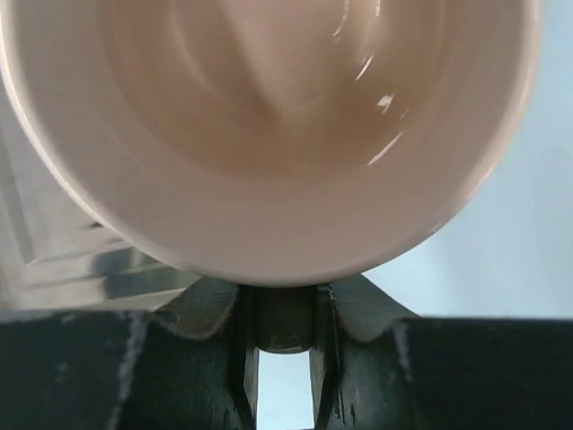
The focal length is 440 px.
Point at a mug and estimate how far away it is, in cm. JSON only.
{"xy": [273, 95], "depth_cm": 14.3}
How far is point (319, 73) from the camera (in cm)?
14.2
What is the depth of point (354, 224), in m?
0.095
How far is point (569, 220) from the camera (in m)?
0.282
